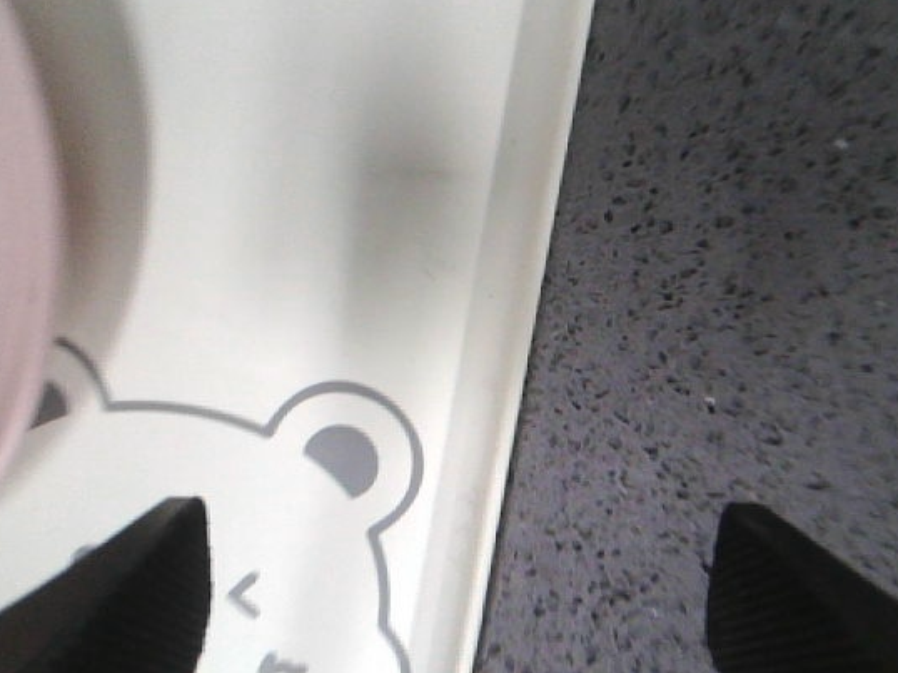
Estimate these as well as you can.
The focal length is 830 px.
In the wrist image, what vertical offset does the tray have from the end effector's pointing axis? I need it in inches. Up: 1.8 inches
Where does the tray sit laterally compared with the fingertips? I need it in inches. Left: 1.3 inches
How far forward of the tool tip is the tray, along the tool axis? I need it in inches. Roughly 3.1 inches
